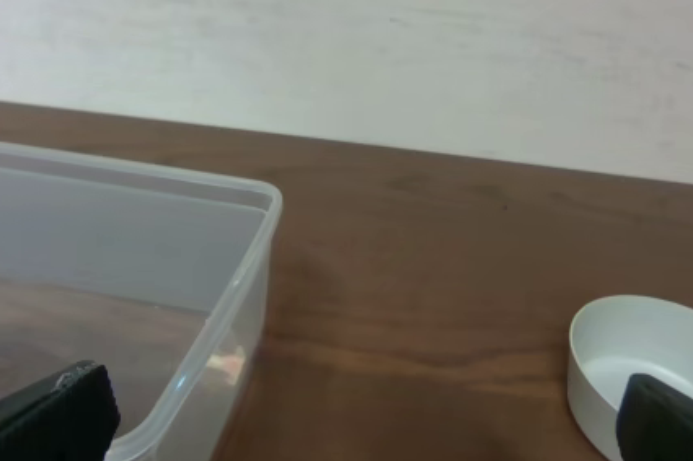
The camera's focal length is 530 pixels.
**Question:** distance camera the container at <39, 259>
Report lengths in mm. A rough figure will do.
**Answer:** About 352 millimetres

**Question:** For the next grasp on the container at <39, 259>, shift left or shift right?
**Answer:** Left

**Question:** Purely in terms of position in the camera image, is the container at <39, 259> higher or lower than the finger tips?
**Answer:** Higher

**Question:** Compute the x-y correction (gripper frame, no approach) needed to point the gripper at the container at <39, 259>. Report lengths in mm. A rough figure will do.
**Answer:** 215 millimetres left, 100 millimetres down

